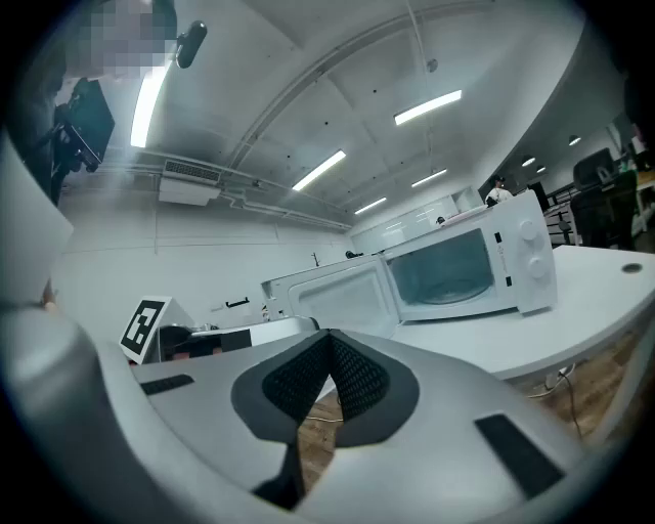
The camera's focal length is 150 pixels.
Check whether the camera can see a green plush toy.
No
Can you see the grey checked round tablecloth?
No
